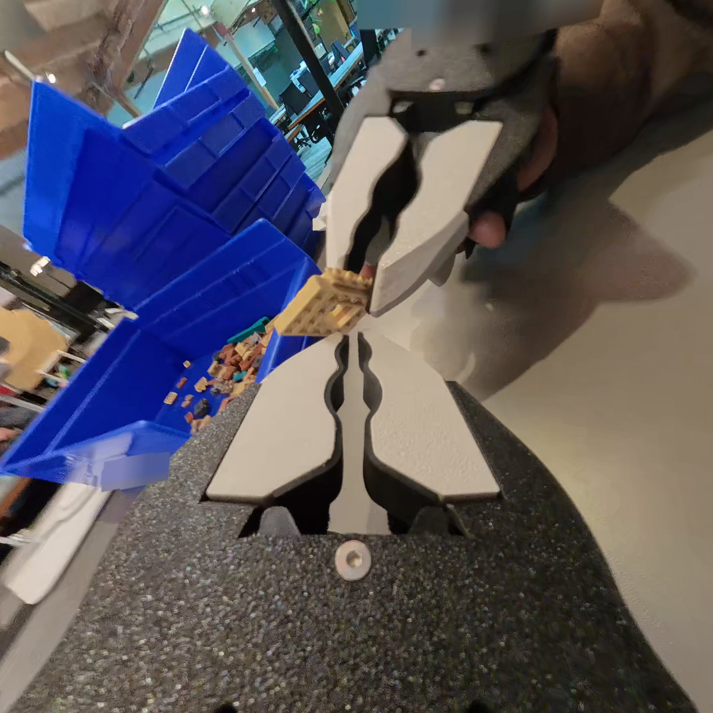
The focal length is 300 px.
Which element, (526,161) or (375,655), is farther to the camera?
(526,161)

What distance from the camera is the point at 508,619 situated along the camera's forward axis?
0.043 m

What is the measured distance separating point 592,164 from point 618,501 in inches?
9.23

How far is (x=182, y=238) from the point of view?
32.5 centimetres

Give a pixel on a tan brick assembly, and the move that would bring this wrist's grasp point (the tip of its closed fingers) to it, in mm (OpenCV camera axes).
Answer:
[320,305], offset (-14, -12, -21)

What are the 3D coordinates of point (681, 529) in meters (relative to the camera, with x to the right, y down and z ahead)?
(0.112, 0.059, 0.103)

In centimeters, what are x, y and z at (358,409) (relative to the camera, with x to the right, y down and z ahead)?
(0.1, 3.8, 21.6)

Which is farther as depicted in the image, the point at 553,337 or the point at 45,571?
the point at 45,571

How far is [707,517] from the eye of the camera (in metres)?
0.101

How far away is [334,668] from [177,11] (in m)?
7.774

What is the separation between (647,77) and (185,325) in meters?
0.473

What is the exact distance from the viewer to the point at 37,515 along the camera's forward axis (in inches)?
51.00

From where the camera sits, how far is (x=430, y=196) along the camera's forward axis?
0.413 ft

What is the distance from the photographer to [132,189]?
285mm

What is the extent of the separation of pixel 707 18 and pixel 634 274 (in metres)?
0.147

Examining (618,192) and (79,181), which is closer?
(618,192)

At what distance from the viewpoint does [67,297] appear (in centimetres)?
254.9

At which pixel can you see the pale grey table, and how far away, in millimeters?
(617,463), 122 millimeters

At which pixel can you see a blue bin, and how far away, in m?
[116,386], 0.373 m

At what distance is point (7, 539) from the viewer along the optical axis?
350mm
